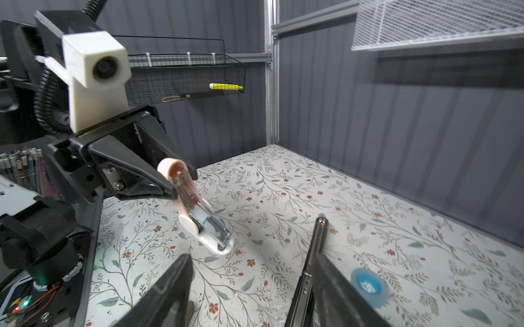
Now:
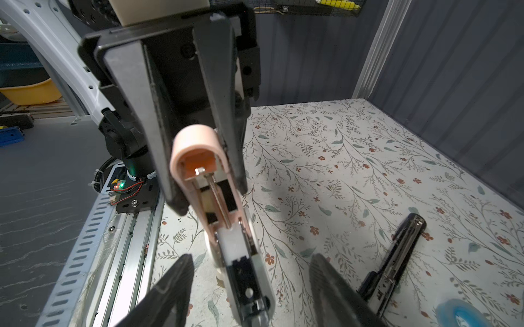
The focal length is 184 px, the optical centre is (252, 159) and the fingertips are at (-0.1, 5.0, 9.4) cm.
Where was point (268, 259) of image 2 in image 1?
[212, 308]
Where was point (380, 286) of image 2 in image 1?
[304, 284]
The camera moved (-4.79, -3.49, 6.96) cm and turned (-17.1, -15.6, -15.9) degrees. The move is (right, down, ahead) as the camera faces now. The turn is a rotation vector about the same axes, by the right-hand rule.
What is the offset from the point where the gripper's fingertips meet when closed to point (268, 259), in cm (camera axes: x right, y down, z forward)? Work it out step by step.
Same point in image 1: (212, 308)
Lens distortion: small
With the camera's turn undone = (212, 308) rotated by (17.1, 15.6, 15.9) degrees = (240, 223)
Disparity in y = 223 − 259 = -36 px
Pixels from centre = 223 − 159 = 64 px
Depth = (focal length × move down − pixels from centre × move ahead) / disparity = (184 × (-3.49) − 64 × 6.96) / (-36) = (-642.16 − 445.44) / (-36) = -1087.6 / (-36) = 30.2 cm
Right of the camera ≈ 2.7 cm
Down from the camera ≈ 15.4 cm
From the fingertips = (right, down, depth) − fingertips = (2.7, 15.4, 30.2) − (-0.1, 5.0, 9.4) = (2.8, 10.4, 20.8) cm
Between the fingers? no
